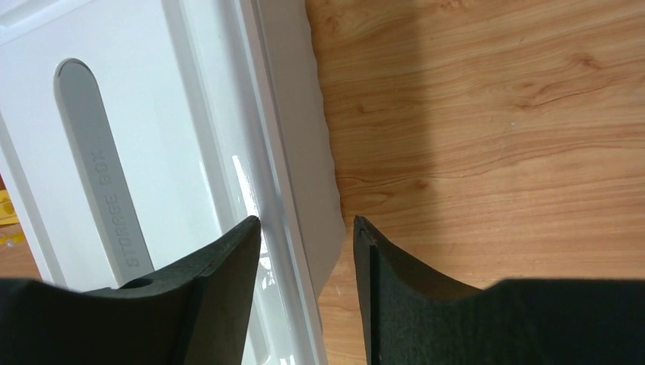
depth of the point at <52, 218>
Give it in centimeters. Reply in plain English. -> Around 21.9 cm.
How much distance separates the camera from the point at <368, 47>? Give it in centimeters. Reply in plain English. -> Roughly 27.1 cm from the viewpoint.
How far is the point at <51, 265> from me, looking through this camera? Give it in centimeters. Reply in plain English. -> 23.2 cm.
